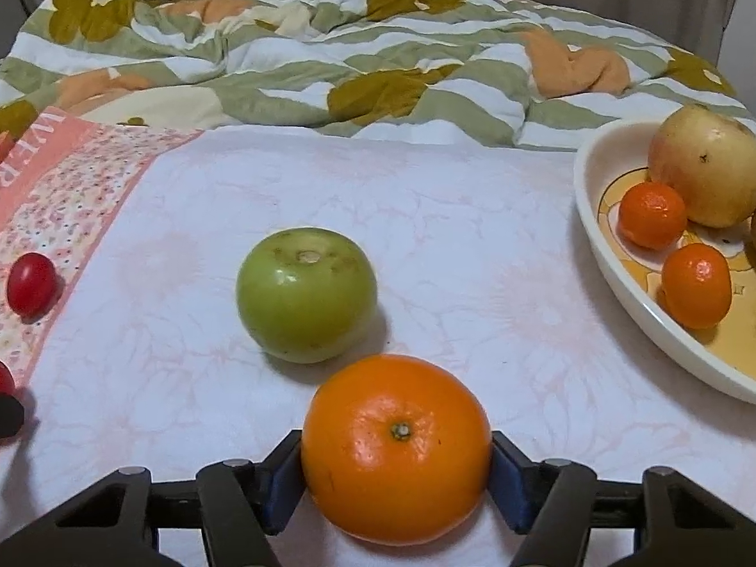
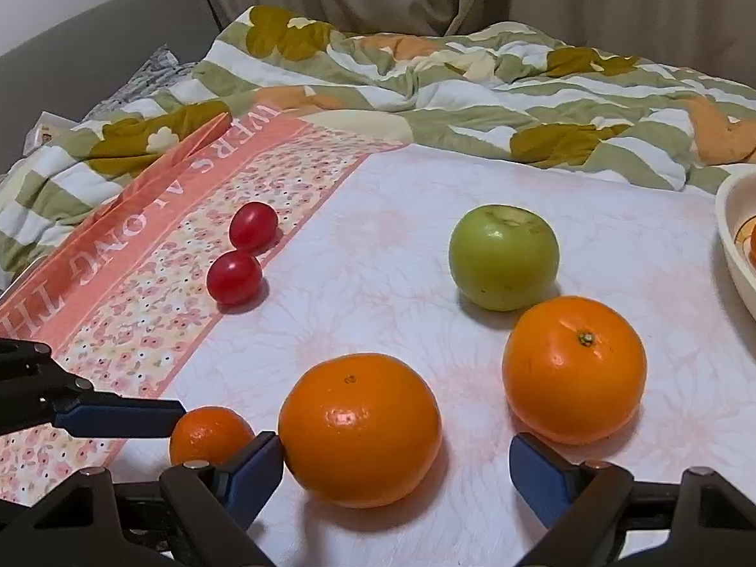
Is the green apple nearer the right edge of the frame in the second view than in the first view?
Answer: yes
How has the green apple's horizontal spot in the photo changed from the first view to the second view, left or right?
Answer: right
